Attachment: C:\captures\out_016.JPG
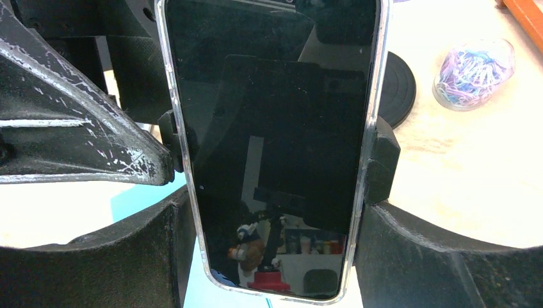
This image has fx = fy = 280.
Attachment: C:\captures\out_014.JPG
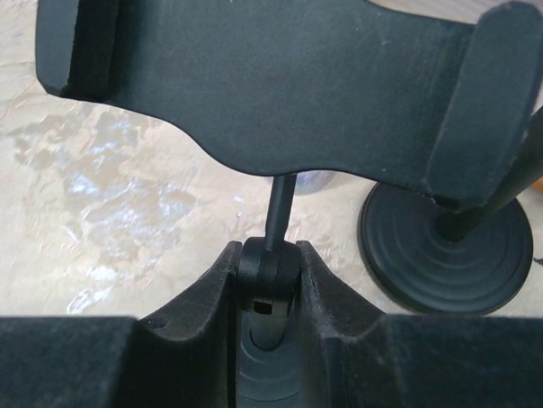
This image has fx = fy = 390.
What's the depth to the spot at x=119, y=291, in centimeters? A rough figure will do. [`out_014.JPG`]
27 cm

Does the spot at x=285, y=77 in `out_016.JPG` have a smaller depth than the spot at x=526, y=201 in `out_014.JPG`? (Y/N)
Y

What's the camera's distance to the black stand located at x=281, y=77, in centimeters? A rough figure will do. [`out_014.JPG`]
7 cm

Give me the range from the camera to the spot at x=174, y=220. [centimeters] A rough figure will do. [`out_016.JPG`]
10 cm

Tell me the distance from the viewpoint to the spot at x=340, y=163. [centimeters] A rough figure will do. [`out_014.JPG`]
7 cm

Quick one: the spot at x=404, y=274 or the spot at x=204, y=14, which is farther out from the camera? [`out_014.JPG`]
The spot at x=404, y=274

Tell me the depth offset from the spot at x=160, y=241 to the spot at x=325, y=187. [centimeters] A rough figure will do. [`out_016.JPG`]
2 cm

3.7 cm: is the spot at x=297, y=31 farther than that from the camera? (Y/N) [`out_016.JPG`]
Y

